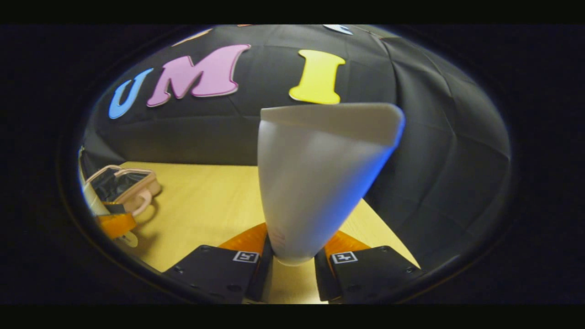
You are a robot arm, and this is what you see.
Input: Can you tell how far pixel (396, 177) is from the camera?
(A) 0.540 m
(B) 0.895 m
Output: (A)
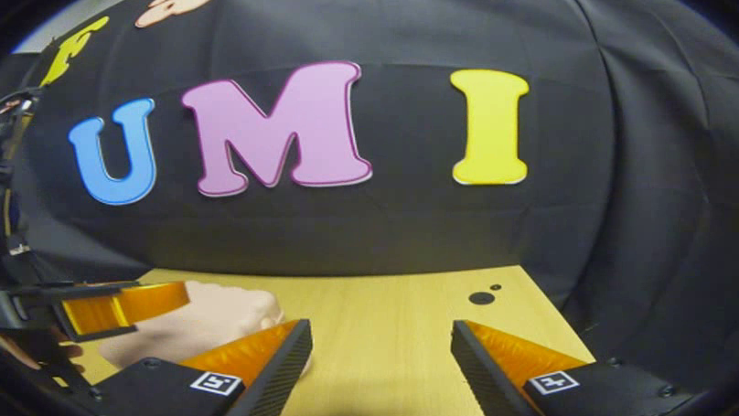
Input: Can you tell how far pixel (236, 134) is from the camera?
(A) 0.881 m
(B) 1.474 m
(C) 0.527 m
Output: (C)
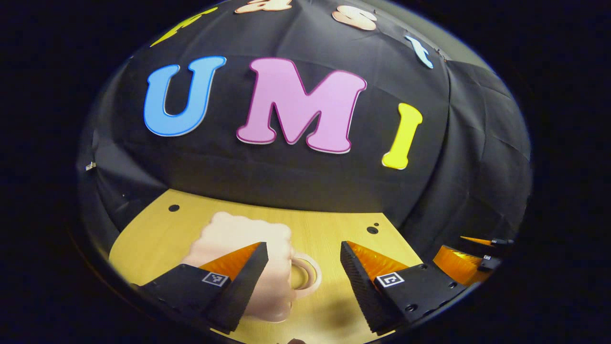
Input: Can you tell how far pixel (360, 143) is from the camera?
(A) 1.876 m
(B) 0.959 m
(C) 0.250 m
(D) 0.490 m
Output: (D)
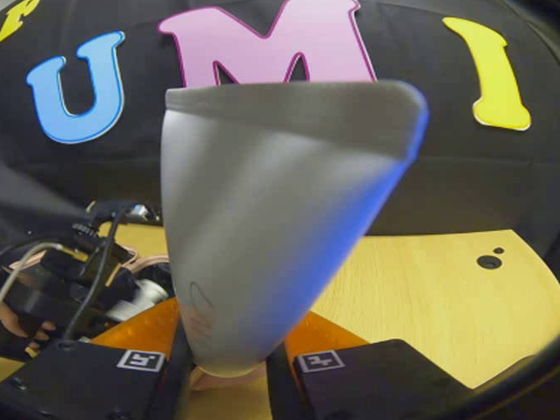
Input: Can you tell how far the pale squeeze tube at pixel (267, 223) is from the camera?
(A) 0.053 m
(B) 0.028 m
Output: (A)
